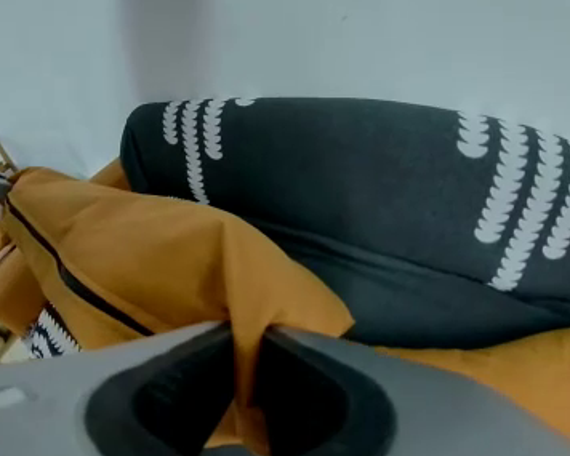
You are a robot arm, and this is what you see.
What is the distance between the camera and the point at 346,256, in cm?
47.3 centimetres

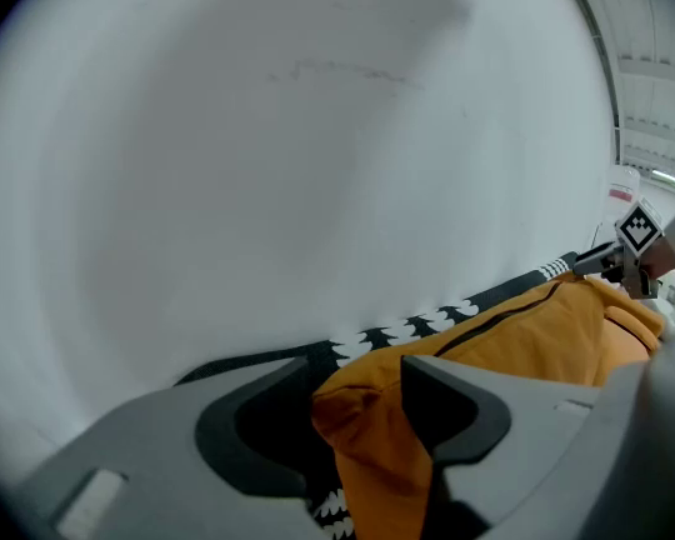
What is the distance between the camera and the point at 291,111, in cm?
12.7 centimetres

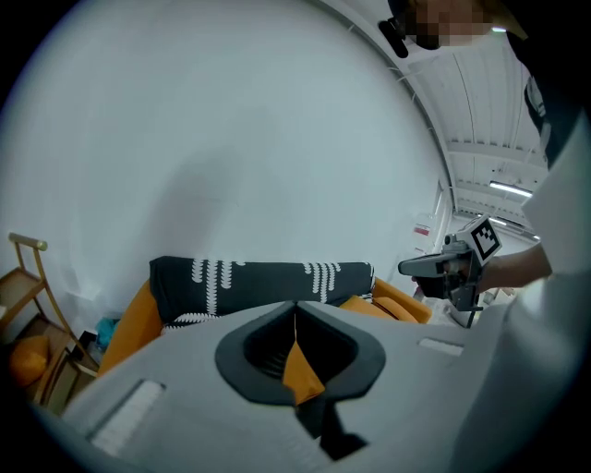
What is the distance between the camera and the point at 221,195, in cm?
56.8 centimetres

